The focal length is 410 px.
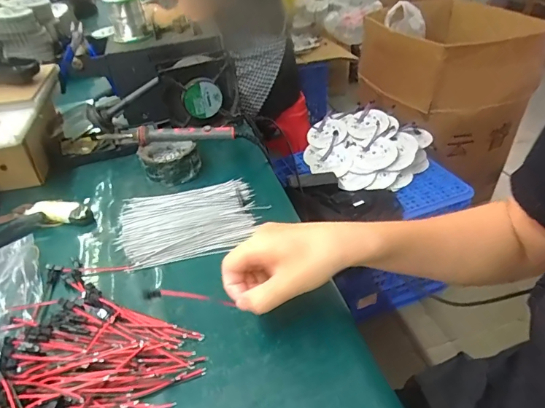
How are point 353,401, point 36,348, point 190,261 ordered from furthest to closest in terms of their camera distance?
point 190,261
point 36,348
point 353,401

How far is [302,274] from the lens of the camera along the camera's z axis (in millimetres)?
326

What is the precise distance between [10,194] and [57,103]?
26.3cm

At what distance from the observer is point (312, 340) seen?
357 mm

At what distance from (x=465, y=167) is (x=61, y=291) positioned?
131.0 centimetres

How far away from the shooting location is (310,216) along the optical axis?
923 mm

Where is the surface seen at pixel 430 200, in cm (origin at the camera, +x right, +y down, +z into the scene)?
(40.0, -0.8, 105.7)

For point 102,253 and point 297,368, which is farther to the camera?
point 102,253

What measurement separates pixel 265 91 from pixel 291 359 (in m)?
1.057

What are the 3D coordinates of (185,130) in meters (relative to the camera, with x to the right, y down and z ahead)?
(-0.123, -0.104, 0.567)

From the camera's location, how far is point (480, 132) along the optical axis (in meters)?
1.334

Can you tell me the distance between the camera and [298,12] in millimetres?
2315

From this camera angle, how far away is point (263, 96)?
4.213 ft

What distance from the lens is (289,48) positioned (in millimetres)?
1265

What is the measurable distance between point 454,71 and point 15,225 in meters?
1.146

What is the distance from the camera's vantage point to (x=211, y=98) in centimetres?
64.0

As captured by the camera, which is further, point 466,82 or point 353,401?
point 466,82

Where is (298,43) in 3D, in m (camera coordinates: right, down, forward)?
(0.126, -0.811, 2.053)

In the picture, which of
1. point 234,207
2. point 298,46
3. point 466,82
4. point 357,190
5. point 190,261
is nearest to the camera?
point 190,261

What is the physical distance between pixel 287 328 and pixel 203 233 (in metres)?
0.159

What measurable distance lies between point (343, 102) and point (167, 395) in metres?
2.454

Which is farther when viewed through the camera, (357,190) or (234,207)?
(357,190)

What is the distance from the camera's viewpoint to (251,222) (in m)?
0.481
